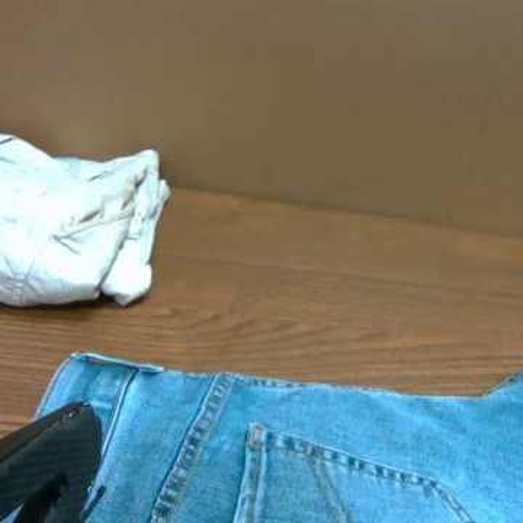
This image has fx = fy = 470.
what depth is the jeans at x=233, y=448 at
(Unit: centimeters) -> 26.8 cm
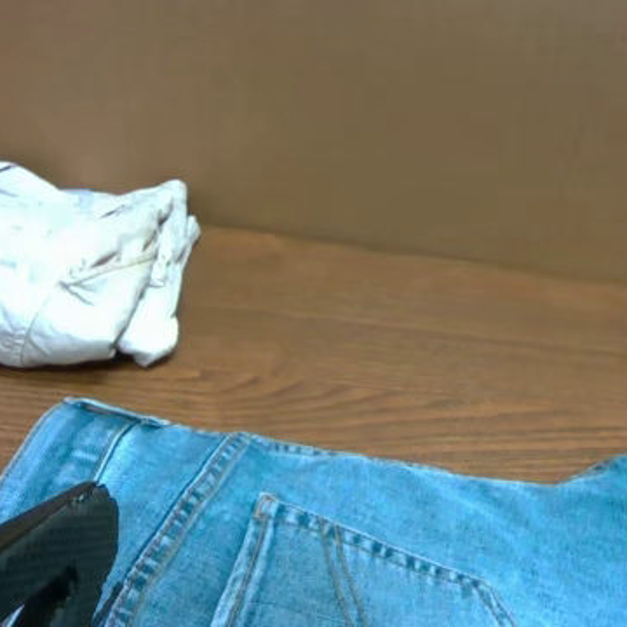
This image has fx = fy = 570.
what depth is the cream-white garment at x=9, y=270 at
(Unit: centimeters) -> 36.3 cm
